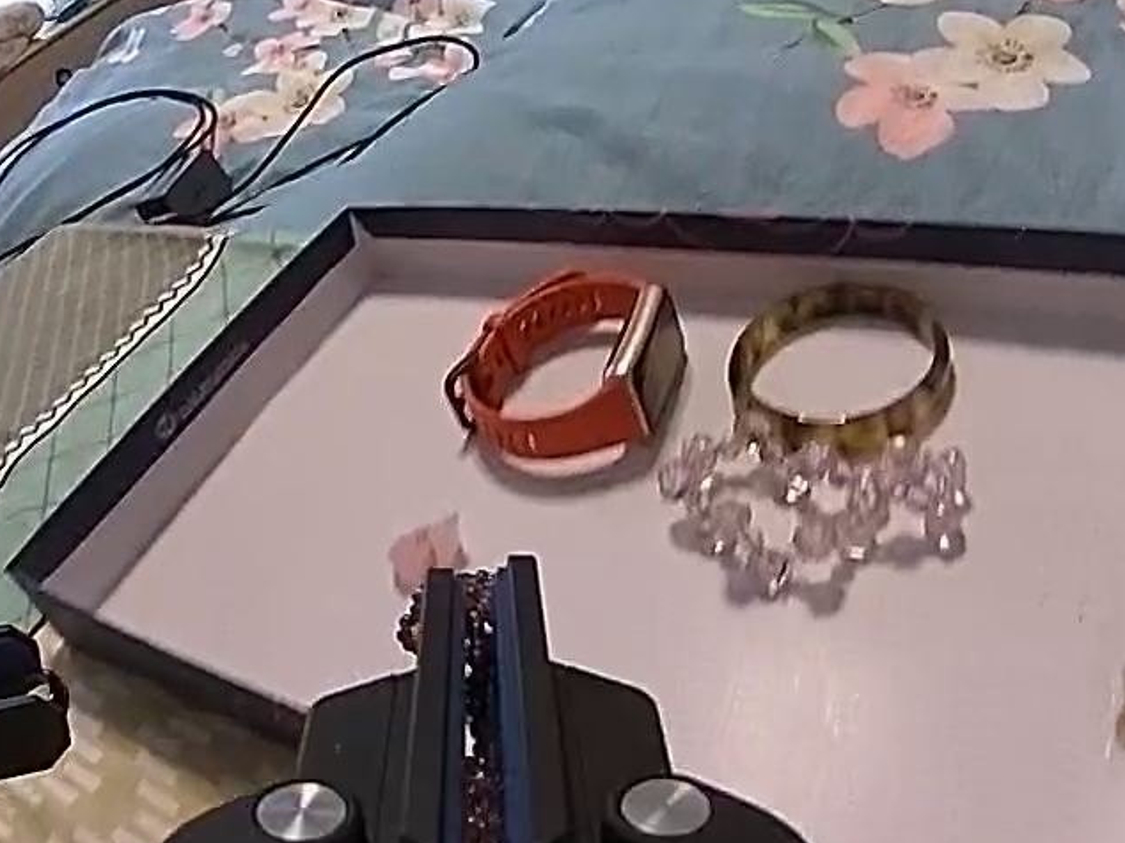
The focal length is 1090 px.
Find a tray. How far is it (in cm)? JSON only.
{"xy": [928, 726], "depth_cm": 20.0}
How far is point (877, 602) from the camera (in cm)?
22.9
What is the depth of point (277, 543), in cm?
31.4
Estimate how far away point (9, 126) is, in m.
2.201
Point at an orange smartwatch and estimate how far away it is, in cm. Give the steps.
Position in the image: (643, 373)
Endpoints: (445, 390), (683, 343)
Size in the image = √((683 − 445)² + (390 − 343)²) = 243 px
Real size ≈ 7.0 cm
Distance from the camera = focal length × real size / size in the image = 1090 × 7.0 / 243 = 31.4 cm
